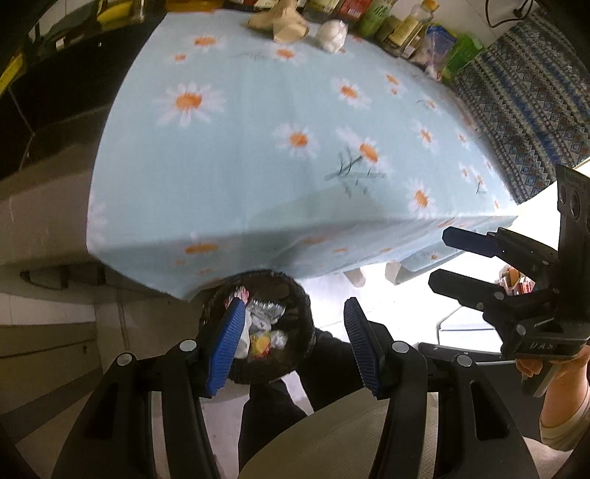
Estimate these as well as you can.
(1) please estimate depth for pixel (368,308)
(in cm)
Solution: Roughly 116.9 cm from the viewpoint.
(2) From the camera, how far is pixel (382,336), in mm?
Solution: Roughly 85 mm.
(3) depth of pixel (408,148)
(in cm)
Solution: 23.5 cm, roughly.
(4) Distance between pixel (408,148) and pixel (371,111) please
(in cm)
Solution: Straight line: 6.3 cm.
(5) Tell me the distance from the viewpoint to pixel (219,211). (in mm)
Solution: Roughly 139 mm.
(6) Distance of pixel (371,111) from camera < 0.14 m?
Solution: No
